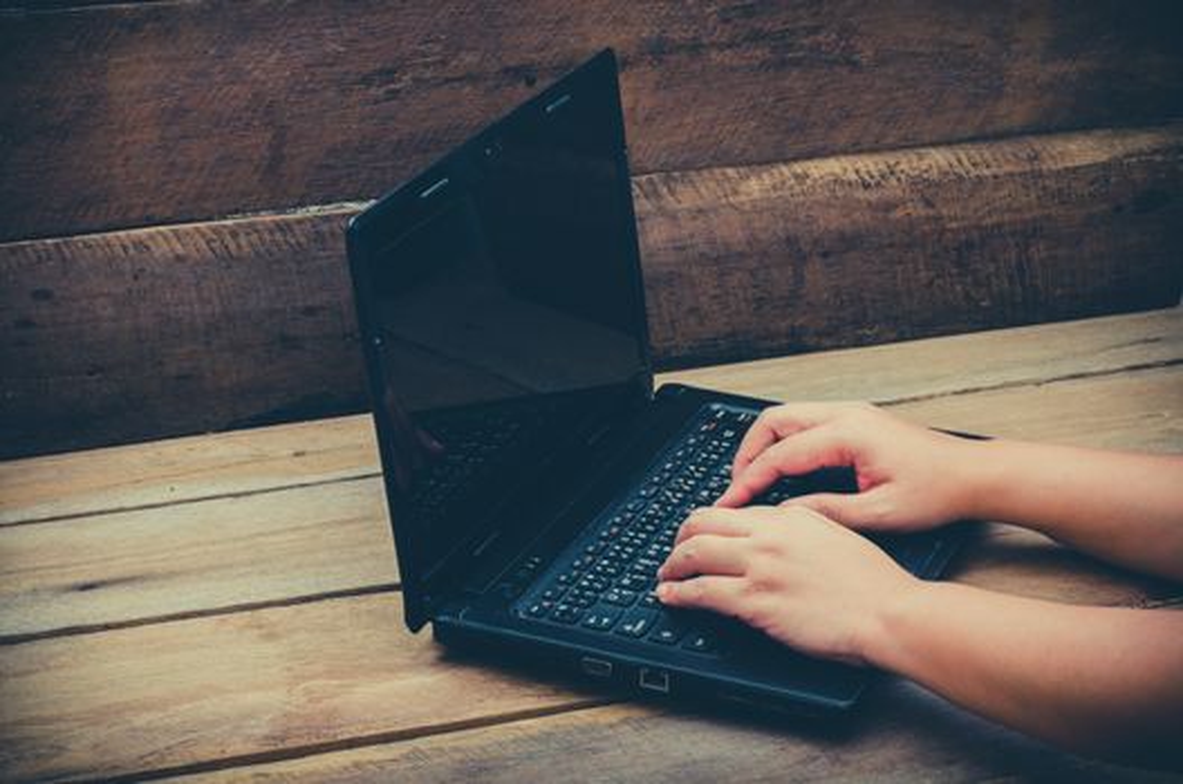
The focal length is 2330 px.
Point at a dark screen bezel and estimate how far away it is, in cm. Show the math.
Location: (424, 207)
Endpoints: (406, 619), (603, 50)
Apparent size = √((603 - 406)² + (619 - 50)²) = 602 px
Actual size ≈ 32.7 cm
Depth = focal length · actual size / apparent size = 2330 · 32.7 / 602 = 126.6 cm
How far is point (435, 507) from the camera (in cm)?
127.9
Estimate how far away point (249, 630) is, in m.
1.349
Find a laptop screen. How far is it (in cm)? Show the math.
Location: (498, 308)
Endpoints: (413, 576), (592, 61)
Apparent size = √((592 - 413)² + (576 - 61)²) = 545 px
Actual size ≈ 31.4 cm
Depth = focal length · actual size / apparent size = 2330 · 31.4 / 545 = 134.2 cm
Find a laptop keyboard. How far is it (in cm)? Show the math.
Location: (648, 536)
Endpoints: (541, 621), (832, 473)
Apparent size = √((832 - 541)² + (621 - 473)²) = 326 px
Actual size ≈ 18.5 cm
Depth = focal length · actual size / apparent size = 2330 · 18.5 / 326 = 132.2 cm
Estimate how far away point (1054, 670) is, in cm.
115.6
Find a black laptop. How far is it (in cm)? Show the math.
Location: (559, 415)
Endpoints: (451, 155), (671, 693)
Apparent size = √((671 - 451)² + (693 - 155)²) = 581 px
Actual size ≈ 33.1 cm
Depth = focal length · actual size / apparent size = 2330 · 33.1 / 581 = 132.7 cm
